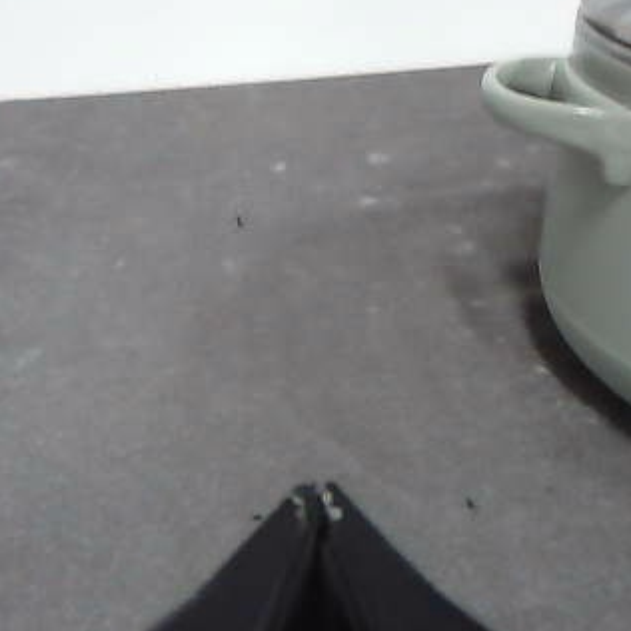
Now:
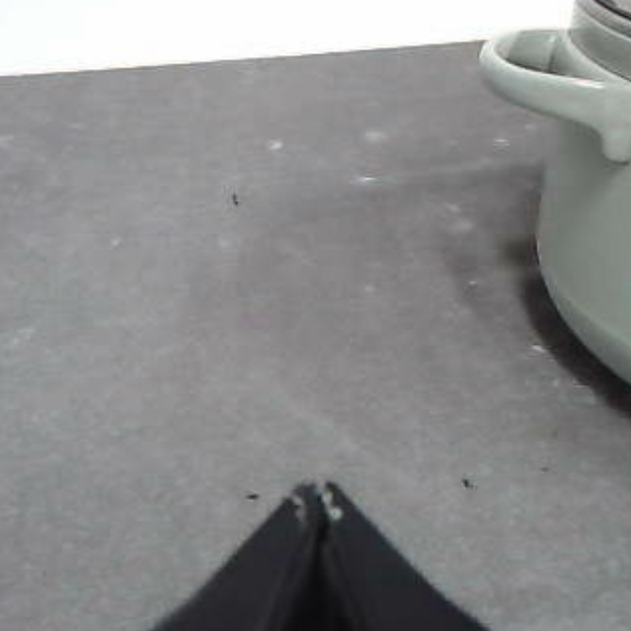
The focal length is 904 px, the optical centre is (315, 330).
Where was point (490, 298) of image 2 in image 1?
[492, 319]
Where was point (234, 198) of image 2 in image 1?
[238, 220]
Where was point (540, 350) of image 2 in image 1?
[542, 370]
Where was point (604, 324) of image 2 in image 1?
[605, 346]
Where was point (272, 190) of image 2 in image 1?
[276, 212]
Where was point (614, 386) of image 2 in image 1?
[616, 407]
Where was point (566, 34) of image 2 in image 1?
[566, 62]
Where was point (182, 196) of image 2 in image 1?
[187, 218]
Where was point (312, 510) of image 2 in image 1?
on the gripper
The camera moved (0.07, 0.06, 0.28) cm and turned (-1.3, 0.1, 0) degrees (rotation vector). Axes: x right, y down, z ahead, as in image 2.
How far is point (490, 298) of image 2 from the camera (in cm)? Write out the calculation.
Match in image 1: (492, 319)
Lens distortion: small
With the camera's turn undone = (492, 319) rotated by (1.3, -0.1, 0) degrees = (490, 298)
Disparity in x = 490 - 490 = 0 px, too small to triangulate
Depth ≈ 41.4 cm
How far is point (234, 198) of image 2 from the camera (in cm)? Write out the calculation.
Match in image 1: (238, 220)
Lens distortion: small
With the camera's turn undone = (238, 220) rotated by (1.3, -0.1, 0) degrees = (236, 199)
Disparity in x = 236 - 234 = 2 px, too small to triangulate
Depth ≈ 52.2 cm
